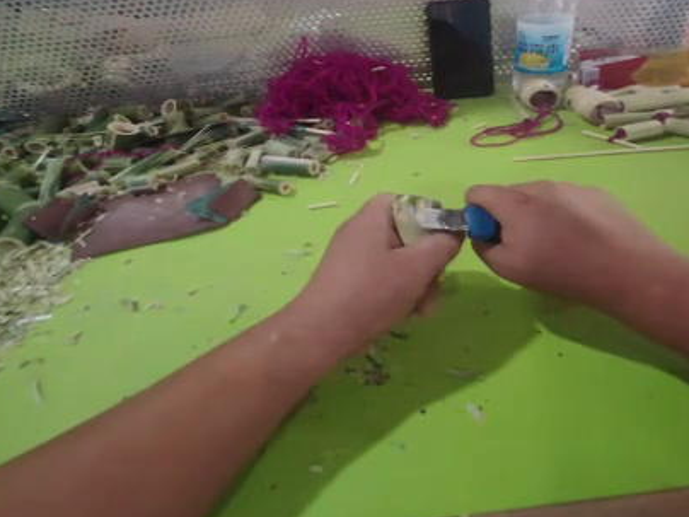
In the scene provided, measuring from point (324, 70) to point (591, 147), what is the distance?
12.75 inches

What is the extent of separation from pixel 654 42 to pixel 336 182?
1.649 feet

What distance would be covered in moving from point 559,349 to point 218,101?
22.68 inches

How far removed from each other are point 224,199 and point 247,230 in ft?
0.166

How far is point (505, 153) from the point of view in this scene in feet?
1.815

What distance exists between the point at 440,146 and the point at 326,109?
14.7 cm

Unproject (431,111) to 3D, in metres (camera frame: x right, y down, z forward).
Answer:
(0.107, -0.230, 0.617)

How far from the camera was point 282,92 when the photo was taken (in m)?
0.601

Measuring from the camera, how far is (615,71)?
60.0 cm

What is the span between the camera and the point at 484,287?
0.411 metres

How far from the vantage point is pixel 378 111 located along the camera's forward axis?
627 millimetres

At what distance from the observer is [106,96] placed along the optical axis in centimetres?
72.1

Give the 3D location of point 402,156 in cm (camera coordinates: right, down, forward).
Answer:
(6.3, -14.4, 57.4)

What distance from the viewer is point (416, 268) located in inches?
12.55

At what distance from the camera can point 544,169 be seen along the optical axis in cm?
52.6

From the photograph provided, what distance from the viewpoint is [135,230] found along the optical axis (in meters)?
0.519

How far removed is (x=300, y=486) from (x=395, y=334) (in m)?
0.114

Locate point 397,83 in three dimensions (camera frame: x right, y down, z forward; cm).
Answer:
(6.4, -27.0, 59.8)
